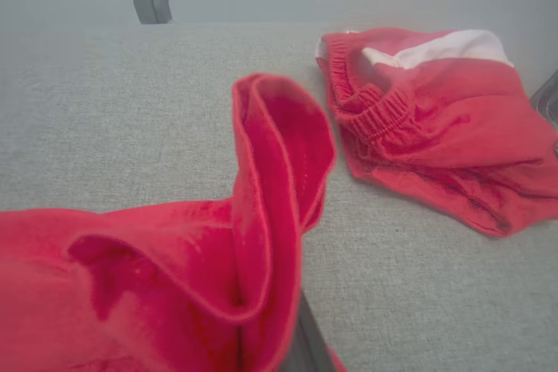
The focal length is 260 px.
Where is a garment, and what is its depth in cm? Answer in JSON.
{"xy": [448, 141], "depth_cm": 13.9}
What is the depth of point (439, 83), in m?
0.168
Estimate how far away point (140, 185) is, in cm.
15.8
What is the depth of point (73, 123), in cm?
18.6
